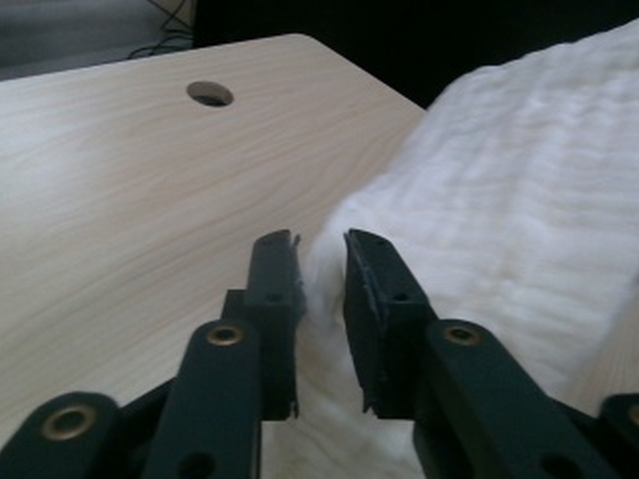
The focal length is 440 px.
Operator: Give the depth of the spot at column 294, row 180 relative to the camera.
A: 230mm
B: 1130mm
C: 665mm
D: 391mm
Robot: D
Operator: hey which is further back, the spot at column 220, row 462 or the spot at column 218, row 240
A: the spot at column 218, row 240
B: the spot at column 220, row 462
Robot: A
Operator: Estimate depth: the spot at column 72, row 326.
A: 505mm
B: 1081mm
C: 236mm
Robot: C
Operator: Estimate depth: the spot at column 100, row 20.
A: 1784mm
B: 3045mm
Robot: A
